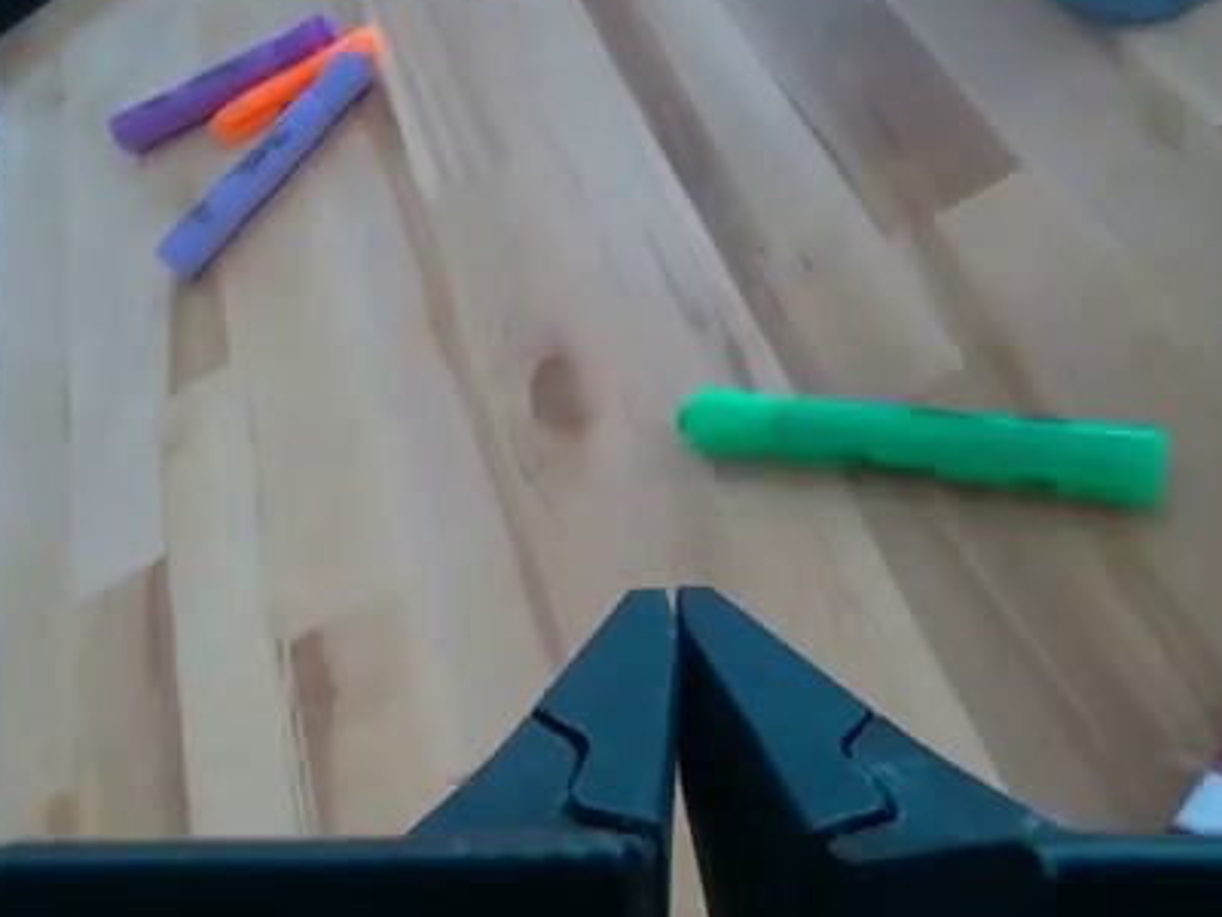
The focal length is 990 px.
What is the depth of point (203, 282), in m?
0.414
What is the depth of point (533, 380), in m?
0.323
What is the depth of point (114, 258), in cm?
44.8
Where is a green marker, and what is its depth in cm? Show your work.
Pixel: (1089, 460)
Edge pixels: (679, 415), (1165, 469)
Size in pixels = sqrt((1165 - 679)**2 + (469 - 415)**2) = 489 px
Actual size ~ 11.9 cm
Depth = focal length * actual size / size in pixels = 990 * 11.9 / 489 = 24.1 cm
